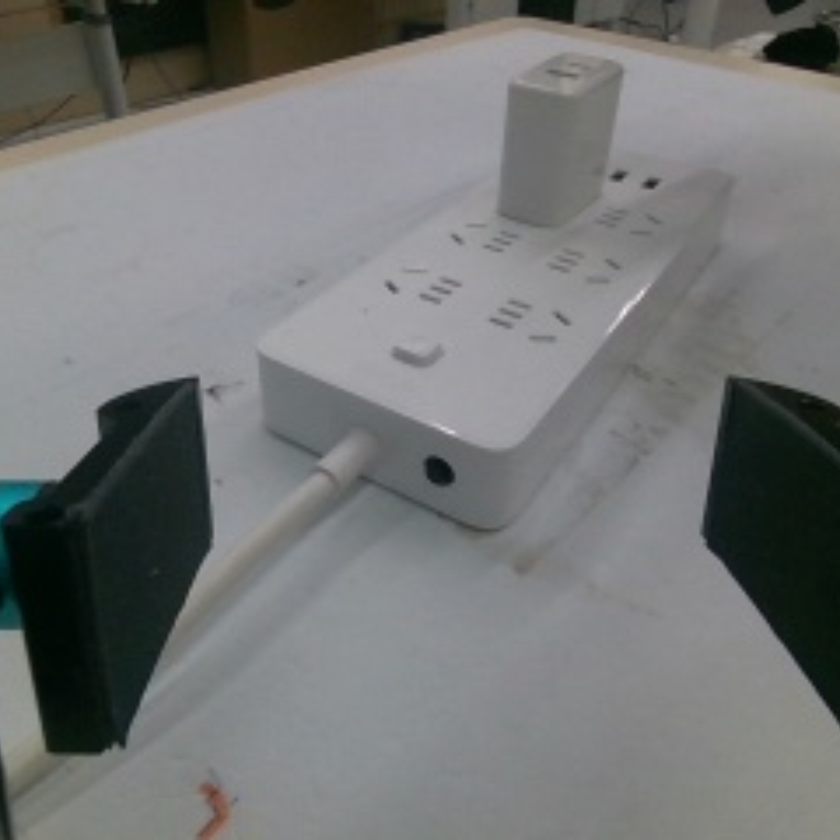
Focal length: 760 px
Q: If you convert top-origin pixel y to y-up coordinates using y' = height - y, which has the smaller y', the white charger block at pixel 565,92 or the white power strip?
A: The white power strip
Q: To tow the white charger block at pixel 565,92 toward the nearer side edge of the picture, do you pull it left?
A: No
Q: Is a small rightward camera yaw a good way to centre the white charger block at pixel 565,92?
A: Yes
